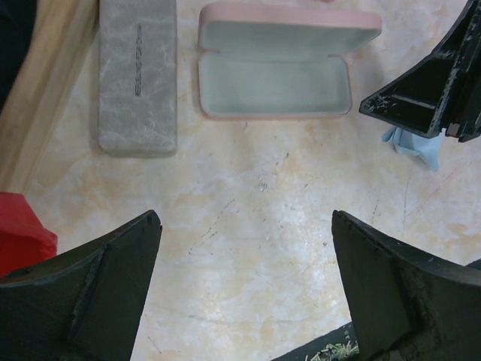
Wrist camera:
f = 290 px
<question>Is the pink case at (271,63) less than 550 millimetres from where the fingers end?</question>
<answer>yes</answer>
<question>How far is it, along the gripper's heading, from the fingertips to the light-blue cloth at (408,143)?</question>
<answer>162 millimetres forward.</answer>
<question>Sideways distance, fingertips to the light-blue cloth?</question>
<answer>Estimate: 181 millimetres right.</answer>
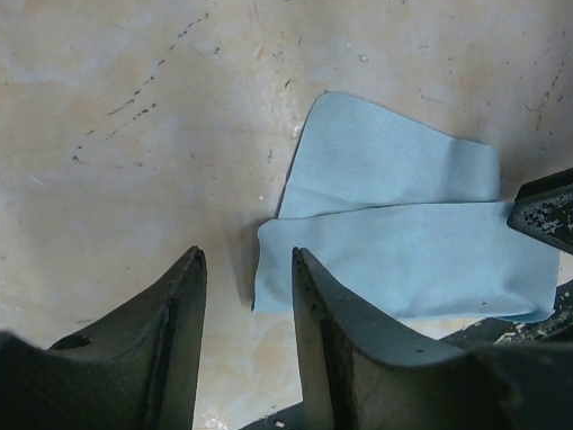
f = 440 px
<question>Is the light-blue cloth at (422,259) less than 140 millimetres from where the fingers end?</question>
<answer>yes</answer>
